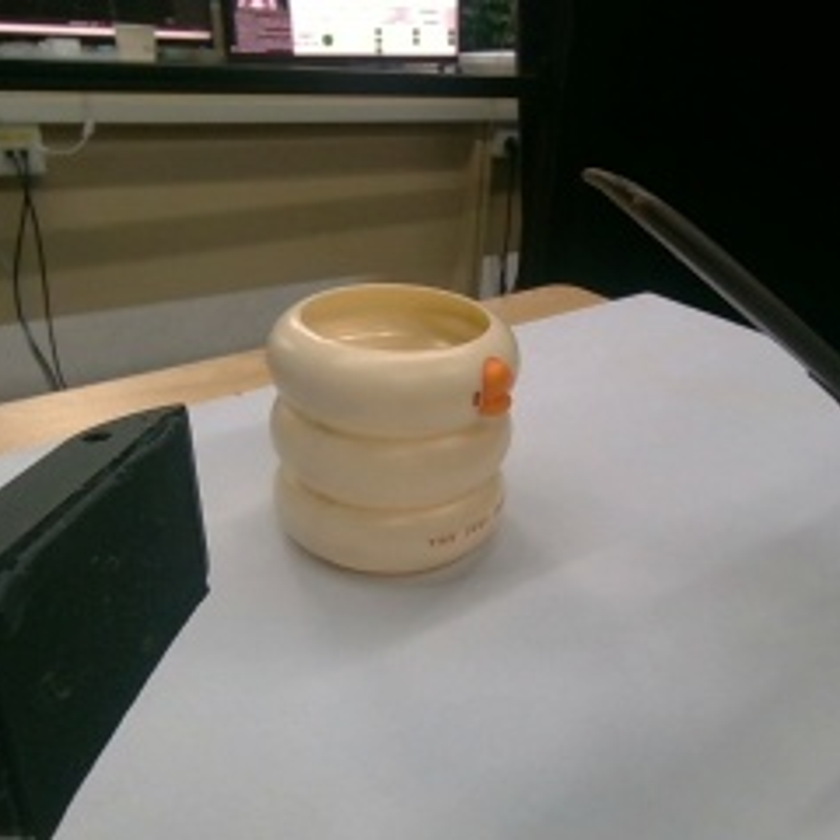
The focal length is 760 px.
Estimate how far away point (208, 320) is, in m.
2.100
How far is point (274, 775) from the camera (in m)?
0.233
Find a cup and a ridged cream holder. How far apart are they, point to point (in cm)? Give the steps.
Cup: at (134, 36), depth ≈ 147.0 cm
Ridged cream holder: at (393, 358), depth ≈ 27.7 cm
Gap in the image plane ≈ 98.2 cm
Depth gap = 147.0 - 27.7 = 119.3 cm
Total distance = sqrt(gap in the image plane^2 + depth gap^2) = sqrt(98.2^2 + 119.3^2) = 154.5 cm
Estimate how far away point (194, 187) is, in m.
1.507
